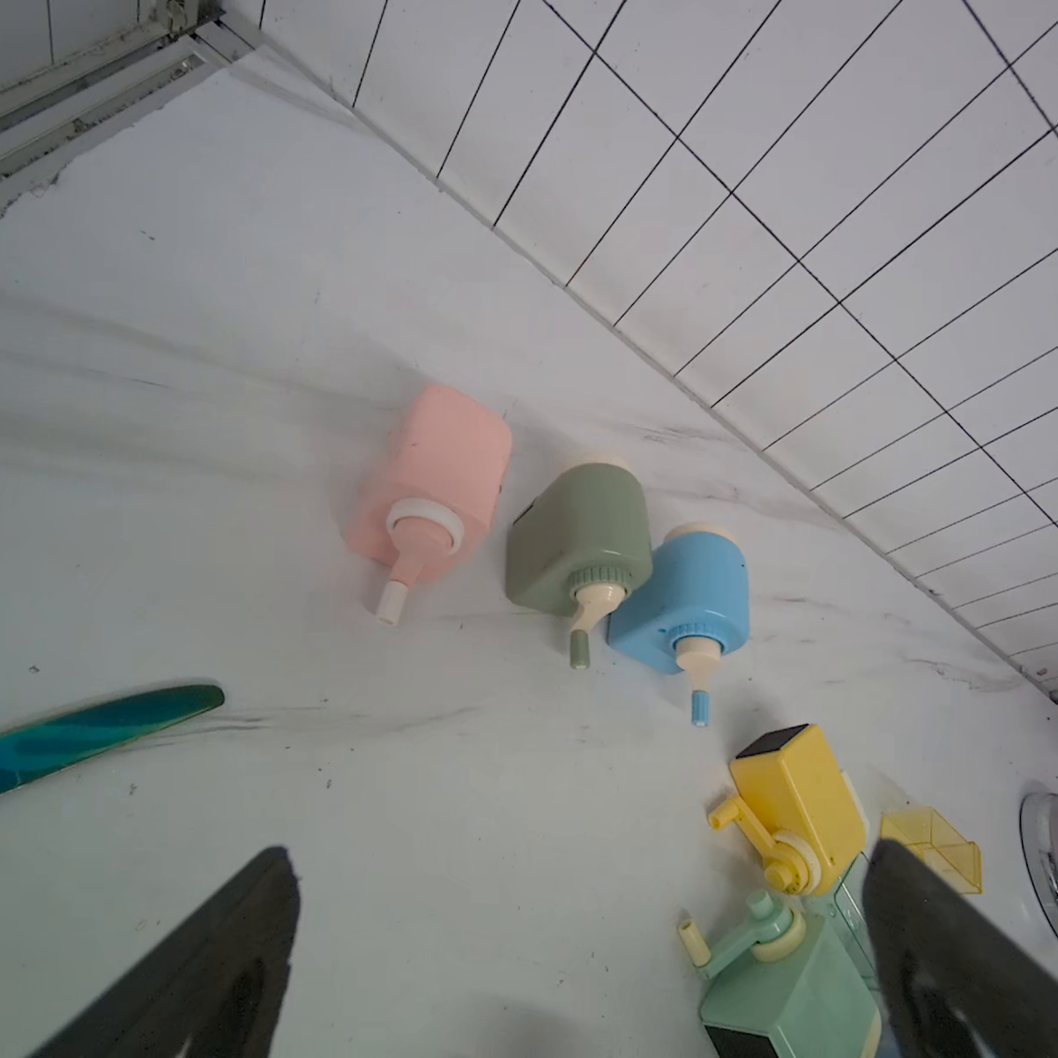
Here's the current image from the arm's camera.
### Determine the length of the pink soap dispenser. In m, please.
0.102

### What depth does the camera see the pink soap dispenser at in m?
0.262

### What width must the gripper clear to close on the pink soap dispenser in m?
0.056

